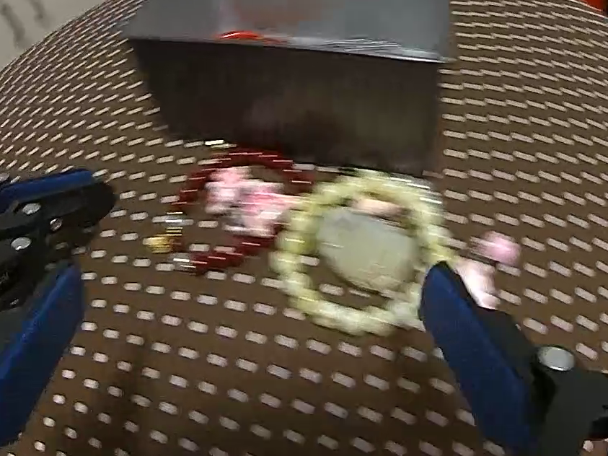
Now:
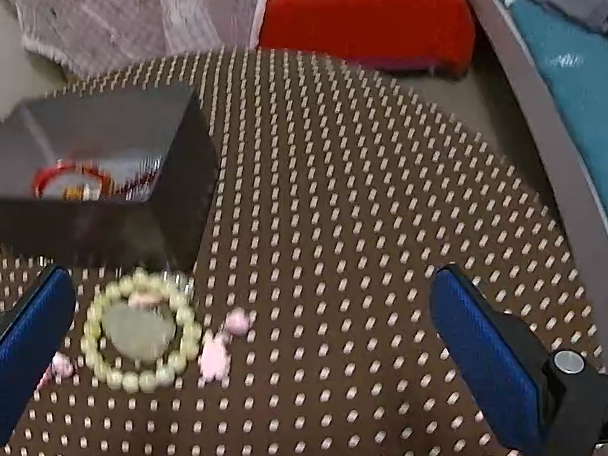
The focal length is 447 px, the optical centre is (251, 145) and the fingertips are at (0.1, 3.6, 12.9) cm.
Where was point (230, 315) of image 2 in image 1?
[487, 241]
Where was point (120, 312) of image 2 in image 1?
[341, 220]
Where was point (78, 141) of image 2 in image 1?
[271, 7]
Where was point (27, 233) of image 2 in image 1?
[204, 99]
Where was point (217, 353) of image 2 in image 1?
[481, 284]
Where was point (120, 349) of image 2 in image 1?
[340, 271]
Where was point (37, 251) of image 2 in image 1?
[207, 130]
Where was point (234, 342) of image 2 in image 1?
[499, 274]
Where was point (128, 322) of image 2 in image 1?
[352, 234]
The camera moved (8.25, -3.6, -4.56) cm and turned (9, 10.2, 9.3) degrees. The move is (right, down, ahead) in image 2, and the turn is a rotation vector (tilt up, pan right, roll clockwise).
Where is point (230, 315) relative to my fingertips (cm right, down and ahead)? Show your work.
Same point in image 1: (487, 241)
Lens distortion: too large to triangulate
Depth ≈ 21.1 cm
Right of the camera ≈ -1.0 cm
Down from the camera ≈ 8.5 cm
Offset = (right, down, depth) - fingertips = (-1.0, 8.5, 21.1) - (0.1, 3.6, 12.9) = (-1.1, 4.9, 8.2) cm
Between the fingers? no
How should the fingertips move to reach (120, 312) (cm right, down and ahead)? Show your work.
Same point in image 1: (341, 220)
Lens distortion: too large to triangulate
Depth ≈ 22.3 cm
Right of the camera ≈ -7.1 cm
Down from the camera ≈ 9.1 cm
Offset = (right, down, depth) - fingertips = (-7.1, 9.1, 22.3) - (0.1, 3.6, 12.9) = (-7.2, 5.5, 9.4) cm
Between the fingers? no
